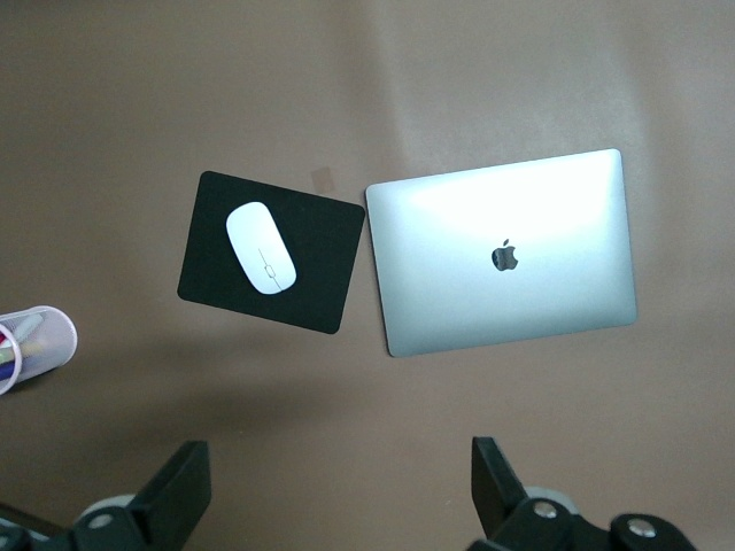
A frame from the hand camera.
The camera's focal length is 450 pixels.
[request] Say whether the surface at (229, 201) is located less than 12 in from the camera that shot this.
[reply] Nope.
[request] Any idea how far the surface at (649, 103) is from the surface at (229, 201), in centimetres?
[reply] 51.1 cm.
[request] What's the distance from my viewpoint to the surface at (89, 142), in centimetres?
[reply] 53.9 cm.
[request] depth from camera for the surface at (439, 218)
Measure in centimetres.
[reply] 52.8 cm.
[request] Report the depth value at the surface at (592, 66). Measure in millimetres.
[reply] 515 mm.
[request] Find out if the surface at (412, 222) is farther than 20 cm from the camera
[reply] Yep.
